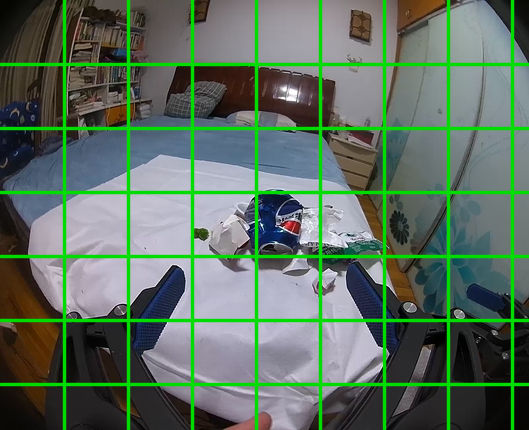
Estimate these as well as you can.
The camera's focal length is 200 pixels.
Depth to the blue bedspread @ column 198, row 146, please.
963 mm
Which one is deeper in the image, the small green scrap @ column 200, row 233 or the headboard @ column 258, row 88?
The headboard
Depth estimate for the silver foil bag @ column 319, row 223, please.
352 mm
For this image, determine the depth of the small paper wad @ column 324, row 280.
293 mm
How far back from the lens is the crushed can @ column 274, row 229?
317 mm
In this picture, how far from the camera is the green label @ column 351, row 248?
329 mm
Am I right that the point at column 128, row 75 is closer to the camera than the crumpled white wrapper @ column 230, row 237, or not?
Nope
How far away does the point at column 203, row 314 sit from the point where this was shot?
224 mm
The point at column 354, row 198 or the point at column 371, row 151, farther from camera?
The point at column 371, row 151
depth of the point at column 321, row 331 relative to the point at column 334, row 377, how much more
56 mm
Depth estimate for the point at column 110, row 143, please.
904 mm
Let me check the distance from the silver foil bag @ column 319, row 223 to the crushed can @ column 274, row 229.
89 mm
